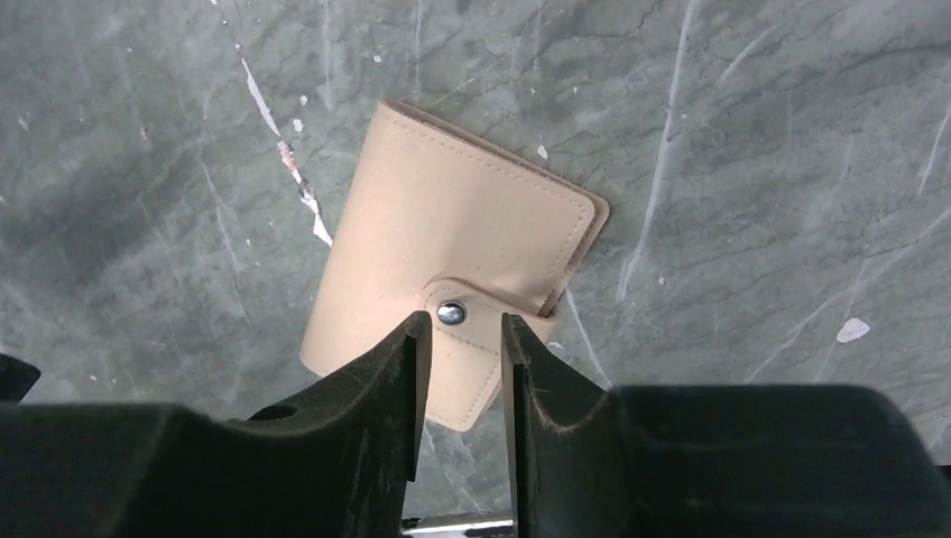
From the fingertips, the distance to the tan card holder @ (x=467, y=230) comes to 0.03 m.
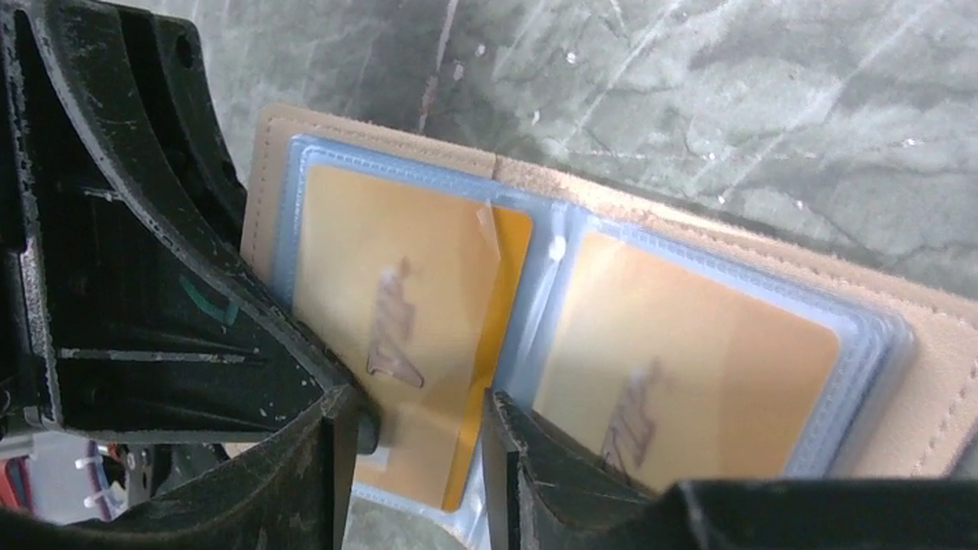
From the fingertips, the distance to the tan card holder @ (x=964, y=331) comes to 0.11 m.
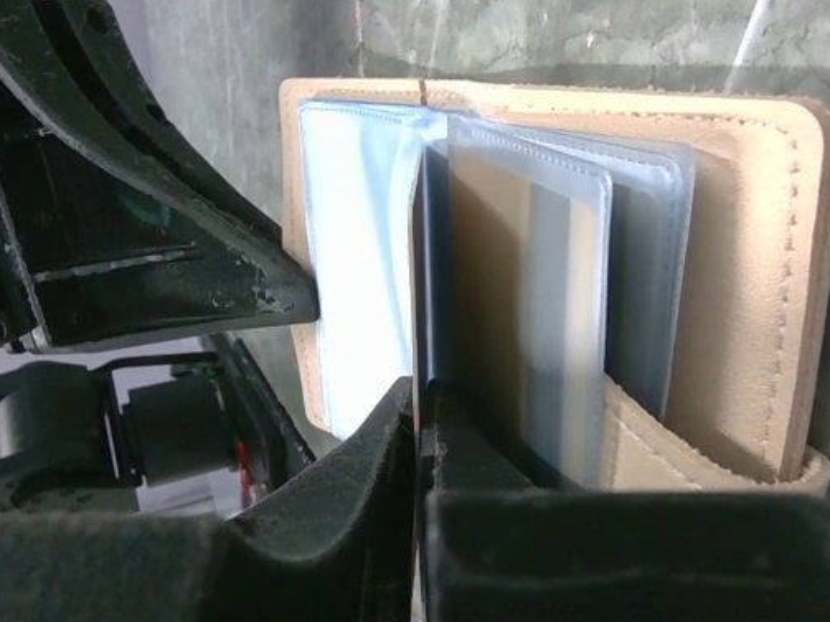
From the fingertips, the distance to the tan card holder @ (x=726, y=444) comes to 0.07 m.
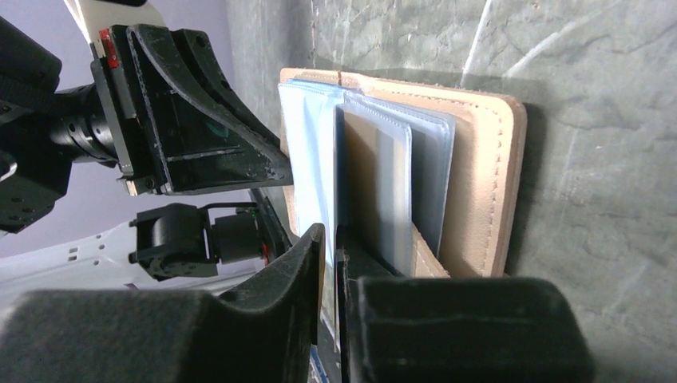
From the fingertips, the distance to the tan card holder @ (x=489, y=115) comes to 0.09 m.
